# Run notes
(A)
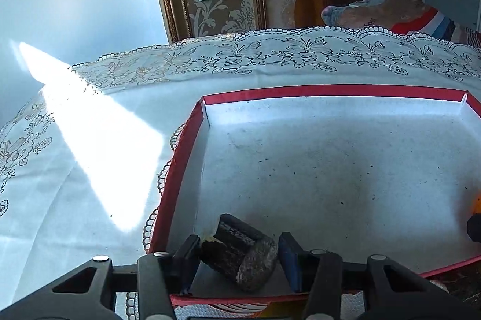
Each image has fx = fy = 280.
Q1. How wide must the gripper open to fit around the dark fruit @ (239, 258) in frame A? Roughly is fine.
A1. 37 millimeters

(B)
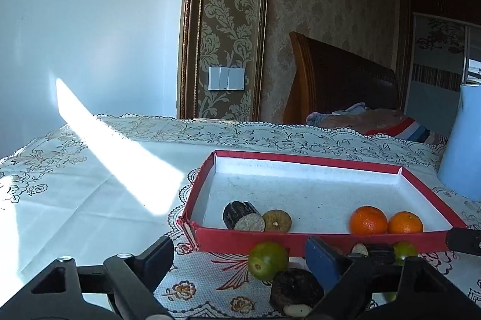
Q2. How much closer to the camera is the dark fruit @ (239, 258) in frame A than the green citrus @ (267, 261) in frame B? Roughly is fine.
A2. 75 millimeters

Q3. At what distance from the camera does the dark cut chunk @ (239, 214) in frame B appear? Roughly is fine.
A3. 243 millimeters

